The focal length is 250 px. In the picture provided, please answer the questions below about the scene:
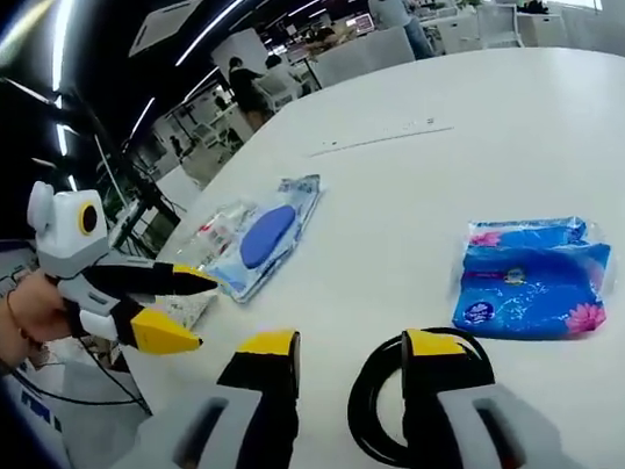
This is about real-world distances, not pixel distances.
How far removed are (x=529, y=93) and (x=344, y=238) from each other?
17.96 inches

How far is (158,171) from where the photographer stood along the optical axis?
2.677 m

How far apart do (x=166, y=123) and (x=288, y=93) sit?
3594mm

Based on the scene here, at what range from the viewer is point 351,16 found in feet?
7.167

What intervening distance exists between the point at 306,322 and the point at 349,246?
0.316ft

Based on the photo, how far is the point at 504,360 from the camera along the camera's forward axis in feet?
0.382

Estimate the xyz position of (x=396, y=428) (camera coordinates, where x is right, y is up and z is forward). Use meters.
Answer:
(0.054, -0.144, 0.129)

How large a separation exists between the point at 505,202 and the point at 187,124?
235.92 inches

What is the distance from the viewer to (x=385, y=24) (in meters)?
1.803

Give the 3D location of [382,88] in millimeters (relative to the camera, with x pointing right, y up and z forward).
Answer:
(191, 419, 592)

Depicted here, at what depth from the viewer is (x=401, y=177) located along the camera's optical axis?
30.2cm

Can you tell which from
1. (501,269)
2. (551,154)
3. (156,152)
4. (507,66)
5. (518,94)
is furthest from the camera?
(156,152)

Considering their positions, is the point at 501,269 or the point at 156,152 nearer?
the point at 501,269

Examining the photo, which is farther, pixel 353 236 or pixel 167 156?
pixel 167 156

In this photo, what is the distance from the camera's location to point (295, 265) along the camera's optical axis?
298mm

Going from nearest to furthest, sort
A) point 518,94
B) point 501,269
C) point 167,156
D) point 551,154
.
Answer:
point 501,269
point 551,154
point 518,94
point 167,156

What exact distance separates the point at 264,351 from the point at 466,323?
0.465ft

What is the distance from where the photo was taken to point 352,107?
58.5 centimetres

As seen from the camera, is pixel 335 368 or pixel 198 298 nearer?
pixel 335 368

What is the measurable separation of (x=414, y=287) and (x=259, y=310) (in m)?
0.179

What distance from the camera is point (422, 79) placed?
517 mm

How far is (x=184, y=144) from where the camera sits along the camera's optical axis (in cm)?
478.1

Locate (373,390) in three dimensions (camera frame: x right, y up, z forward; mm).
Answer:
(42, -119, 154)
